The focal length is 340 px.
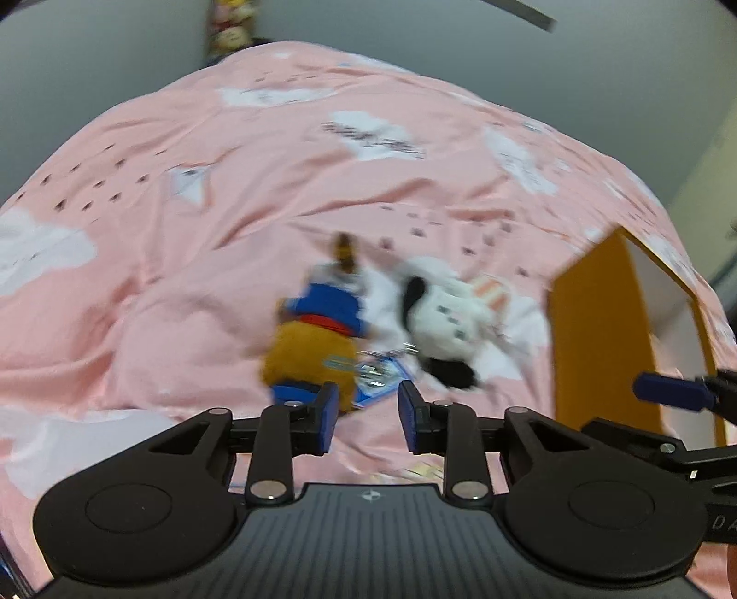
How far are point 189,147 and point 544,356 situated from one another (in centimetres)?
52.6

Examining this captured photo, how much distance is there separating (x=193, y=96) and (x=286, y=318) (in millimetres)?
558

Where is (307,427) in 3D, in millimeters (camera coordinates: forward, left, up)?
(98, 19, -35)

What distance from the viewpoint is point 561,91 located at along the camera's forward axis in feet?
4.91

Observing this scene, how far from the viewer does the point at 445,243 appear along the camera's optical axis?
384 millimetres

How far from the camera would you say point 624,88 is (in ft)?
4.34

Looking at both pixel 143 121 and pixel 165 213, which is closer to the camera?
pixel 165 213

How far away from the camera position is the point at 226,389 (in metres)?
0.24

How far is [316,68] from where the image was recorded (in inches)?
28.68

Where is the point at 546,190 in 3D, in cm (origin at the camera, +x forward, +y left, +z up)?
(66.5, -39.3, 26.6)

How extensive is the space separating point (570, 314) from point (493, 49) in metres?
1.88

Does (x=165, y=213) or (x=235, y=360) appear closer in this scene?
(x=235, y=360)

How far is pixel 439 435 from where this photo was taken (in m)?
0.10

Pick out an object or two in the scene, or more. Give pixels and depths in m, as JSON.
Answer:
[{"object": "orange-and-blue plush", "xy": [316, 341], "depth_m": 0.254}]

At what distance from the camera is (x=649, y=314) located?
369 mm

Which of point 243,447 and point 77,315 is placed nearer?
point 243,447

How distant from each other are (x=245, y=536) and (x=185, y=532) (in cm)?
1.1

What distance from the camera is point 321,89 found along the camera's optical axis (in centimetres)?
60.7
